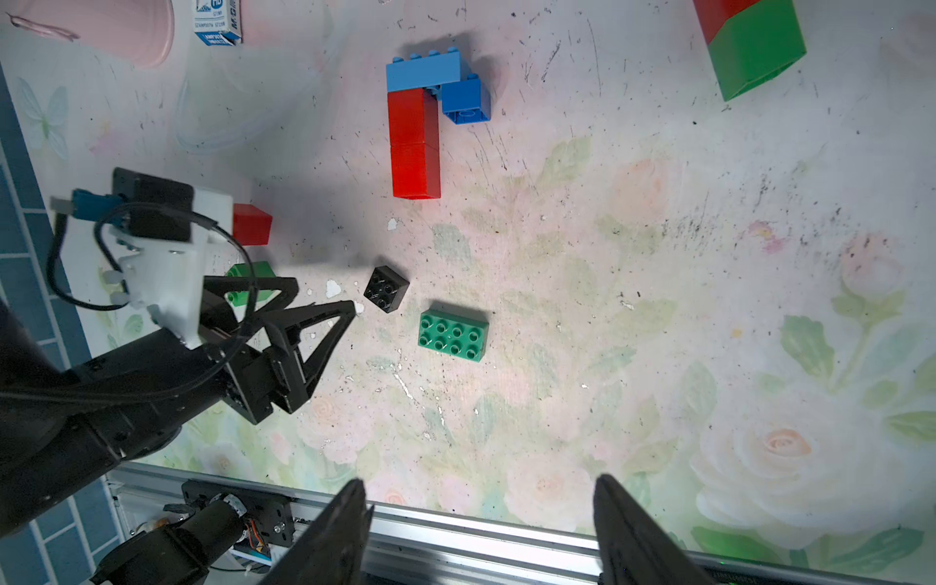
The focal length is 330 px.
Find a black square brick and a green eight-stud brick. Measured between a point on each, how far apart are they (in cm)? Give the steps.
Black square brick: at (386, 289), depth ≈ 32.0 cm
Green eight-stud brick: at (452, 335), depth ≈ 31.1 cm
Offset across the image ≈ 7.7 cm
Depth offset = 32.0 - 31.1 = 0.9 cm
Straight-line distance = √(offset across the image² + depth offset²) = √(7.7² + 0.9²) = 7.8 cm
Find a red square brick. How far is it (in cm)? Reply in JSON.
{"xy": [251, 224], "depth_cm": 35.1}
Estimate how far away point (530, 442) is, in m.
0.329
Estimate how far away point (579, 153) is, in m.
0.269
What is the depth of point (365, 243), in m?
0.343
